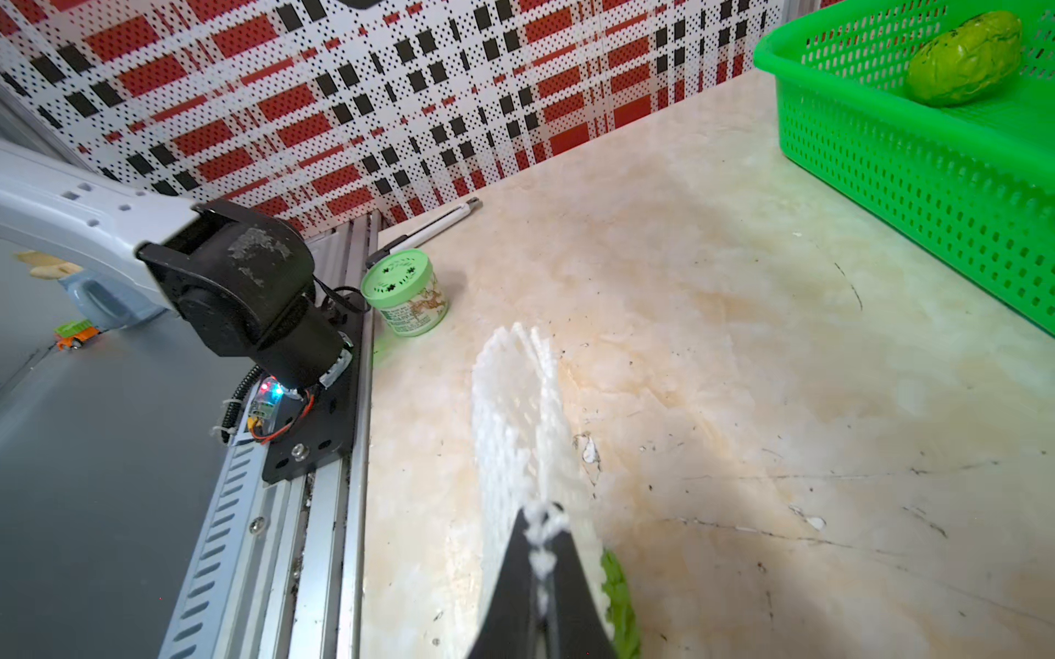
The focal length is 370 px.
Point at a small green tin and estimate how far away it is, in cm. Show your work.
Pixel: (401, 289)
Edge pixels: (384, 258), (428, 329)
Span in the image = sqrt((428 - 384)^2 + (329 - 258)^2) = 84 px
Physical span ≈ 8.1 cm
Depth = focal length * physical span / span in the image = 370 * 8.1 / 84 = 35.7 cm
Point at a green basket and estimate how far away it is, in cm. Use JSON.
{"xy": [950, 172], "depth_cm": 22.2}
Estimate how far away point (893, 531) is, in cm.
17.4
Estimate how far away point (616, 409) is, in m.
0.253
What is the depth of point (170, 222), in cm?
24.7
